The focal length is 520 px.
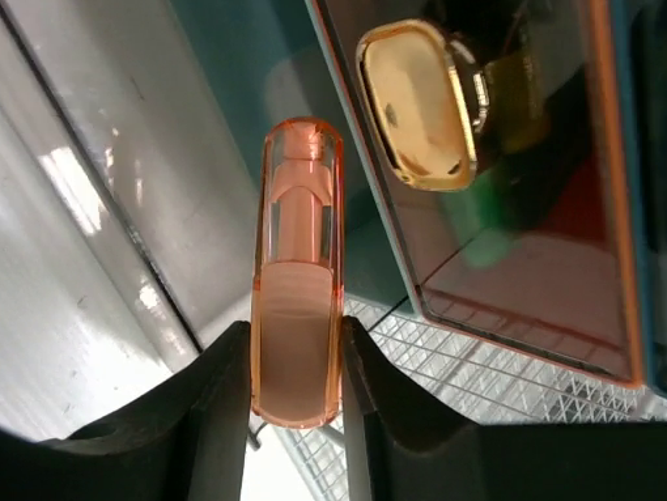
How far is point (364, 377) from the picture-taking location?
0.098 m

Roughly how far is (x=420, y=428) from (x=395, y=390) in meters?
0.019

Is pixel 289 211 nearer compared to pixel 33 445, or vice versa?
pixel 33 445

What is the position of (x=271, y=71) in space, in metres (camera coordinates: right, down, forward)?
(-0.027, -0.077, 0.223)

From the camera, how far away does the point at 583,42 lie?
97mm

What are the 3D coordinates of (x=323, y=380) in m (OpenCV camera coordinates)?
(-0.003, 0.033, 0.131)

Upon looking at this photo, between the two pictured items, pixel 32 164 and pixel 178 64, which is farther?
pixel 178 64

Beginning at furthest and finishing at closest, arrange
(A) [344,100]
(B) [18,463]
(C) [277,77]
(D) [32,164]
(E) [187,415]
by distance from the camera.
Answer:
(C) [277,77] > (D) [32,164] > (A) [344,100] > (E) [187,415] > (B) [18,463]

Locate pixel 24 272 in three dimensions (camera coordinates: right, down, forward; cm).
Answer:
(-10.7, 0.8, 17.4)

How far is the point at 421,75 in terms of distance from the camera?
0.364 ft

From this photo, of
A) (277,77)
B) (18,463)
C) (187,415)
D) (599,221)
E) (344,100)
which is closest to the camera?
(18,463)

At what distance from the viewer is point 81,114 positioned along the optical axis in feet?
0.585

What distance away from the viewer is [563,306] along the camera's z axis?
137mm

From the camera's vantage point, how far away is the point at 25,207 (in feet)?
0.562

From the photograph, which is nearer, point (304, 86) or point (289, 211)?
point (289, 211)

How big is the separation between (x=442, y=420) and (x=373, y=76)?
7.7 cm

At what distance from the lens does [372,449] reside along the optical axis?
7.0cm

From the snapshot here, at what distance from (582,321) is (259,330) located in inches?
3.27

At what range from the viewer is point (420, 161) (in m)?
0.120

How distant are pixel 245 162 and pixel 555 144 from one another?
140 millimetres

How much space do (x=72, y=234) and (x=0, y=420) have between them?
0.230 ft

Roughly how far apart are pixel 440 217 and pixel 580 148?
1.88 inches

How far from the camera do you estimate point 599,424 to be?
34 millimetres
